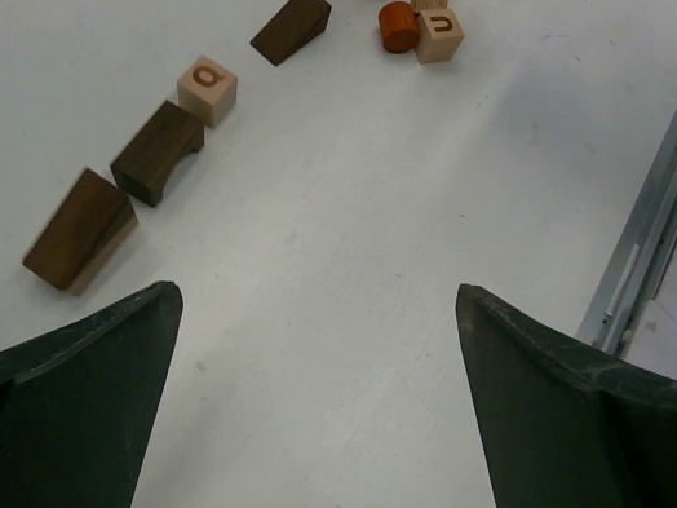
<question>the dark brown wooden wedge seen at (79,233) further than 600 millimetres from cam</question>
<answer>no</answer>
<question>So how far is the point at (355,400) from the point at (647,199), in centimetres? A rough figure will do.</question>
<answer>31 centimetres</answer>
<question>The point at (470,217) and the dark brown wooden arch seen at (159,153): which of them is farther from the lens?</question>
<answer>the point at (470,217)</answer>
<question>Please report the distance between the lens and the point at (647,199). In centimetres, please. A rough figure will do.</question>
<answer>43 centimetres</answer>
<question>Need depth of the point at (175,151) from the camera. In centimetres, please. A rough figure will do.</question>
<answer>32 centimetres</answer>
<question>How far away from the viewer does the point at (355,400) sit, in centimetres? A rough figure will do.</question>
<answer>32 centimetres</answer>
